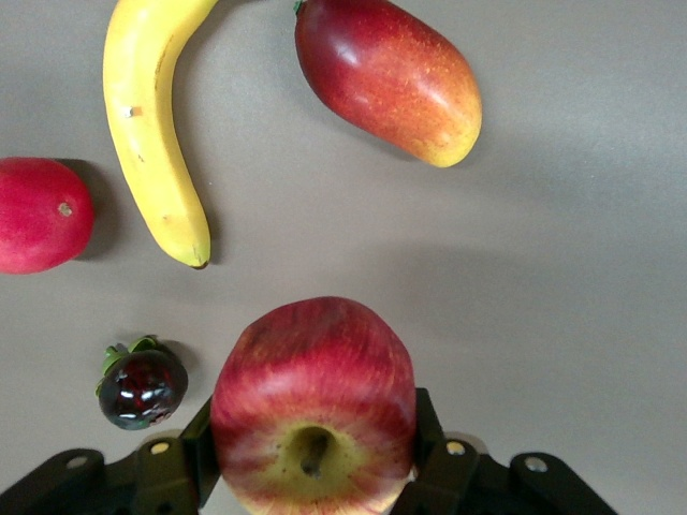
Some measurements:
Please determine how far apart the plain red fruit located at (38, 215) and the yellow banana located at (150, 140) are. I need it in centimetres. 8.0cm
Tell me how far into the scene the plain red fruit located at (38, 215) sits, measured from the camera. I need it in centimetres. 24.5cm
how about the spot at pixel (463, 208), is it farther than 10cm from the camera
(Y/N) Y
